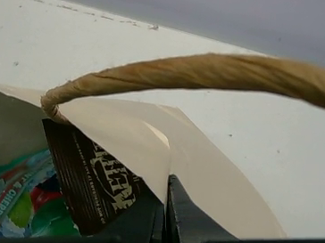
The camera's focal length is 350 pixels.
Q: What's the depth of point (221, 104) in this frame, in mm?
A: Point (221, 104) sits about 557 millimeters away.
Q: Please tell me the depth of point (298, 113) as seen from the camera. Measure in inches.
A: Roughly 22 inches from the viewpoint.
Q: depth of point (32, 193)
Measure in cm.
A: It's about 25 centimeters away.
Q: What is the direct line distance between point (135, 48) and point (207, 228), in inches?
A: It comes to 21 inches.
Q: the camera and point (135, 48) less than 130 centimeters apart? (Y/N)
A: Y.
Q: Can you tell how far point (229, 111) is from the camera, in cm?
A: It's roughly 55 centimeters from the lens.
